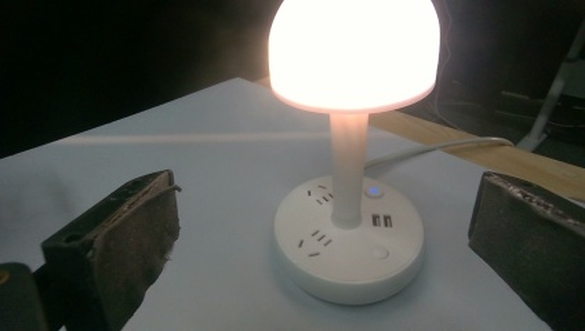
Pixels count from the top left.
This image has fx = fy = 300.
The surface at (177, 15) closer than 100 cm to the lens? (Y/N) Y
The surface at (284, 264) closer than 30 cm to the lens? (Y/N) Y
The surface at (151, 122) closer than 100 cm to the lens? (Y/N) Y
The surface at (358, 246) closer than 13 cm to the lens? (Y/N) N
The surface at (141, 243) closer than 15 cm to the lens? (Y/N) Y
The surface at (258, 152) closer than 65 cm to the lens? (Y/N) Y
